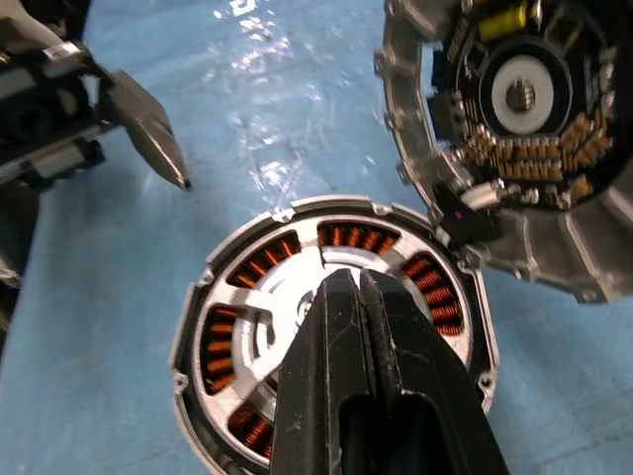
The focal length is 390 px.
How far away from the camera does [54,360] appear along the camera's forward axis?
158 mm

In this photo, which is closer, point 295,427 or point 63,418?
point 295,427

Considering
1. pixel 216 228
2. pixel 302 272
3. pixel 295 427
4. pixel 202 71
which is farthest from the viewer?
pixel 202 71

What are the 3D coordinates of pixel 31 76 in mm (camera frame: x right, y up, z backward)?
(-106, 61, -144)

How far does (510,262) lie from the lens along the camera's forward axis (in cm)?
9.9

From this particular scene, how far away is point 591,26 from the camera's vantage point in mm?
70

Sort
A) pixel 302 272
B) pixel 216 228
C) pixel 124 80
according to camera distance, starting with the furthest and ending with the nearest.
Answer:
1. pixel 216 228
2. pixel 124 80
3. pixel 302 272

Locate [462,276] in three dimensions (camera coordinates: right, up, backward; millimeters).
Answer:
(46, -12, -117)

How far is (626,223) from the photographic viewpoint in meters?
0.07

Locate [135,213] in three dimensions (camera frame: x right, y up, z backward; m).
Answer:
(-0.091, 0.013, -0.200)

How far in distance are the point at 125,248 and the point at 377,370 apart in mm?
159

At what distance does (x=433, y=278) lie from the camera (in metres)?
0.12

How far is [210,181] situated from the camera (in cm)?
20.5

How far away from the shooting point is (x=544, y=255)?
0.09 meters

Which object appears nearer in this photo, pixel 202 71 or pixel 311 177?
pixel 311 177

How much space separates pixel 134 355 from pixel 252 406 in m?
0.07

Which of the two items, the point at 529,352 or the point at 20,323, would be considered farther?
the point at 20,323

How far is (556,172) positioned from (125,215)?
0.626 feet

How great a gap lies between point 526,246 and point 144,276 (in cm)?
15.2

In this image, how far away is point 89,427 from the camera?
0.14 metres

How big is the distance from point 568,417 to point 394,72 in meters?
0.11

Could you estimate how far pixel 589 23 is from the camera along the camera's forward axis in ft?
0.23
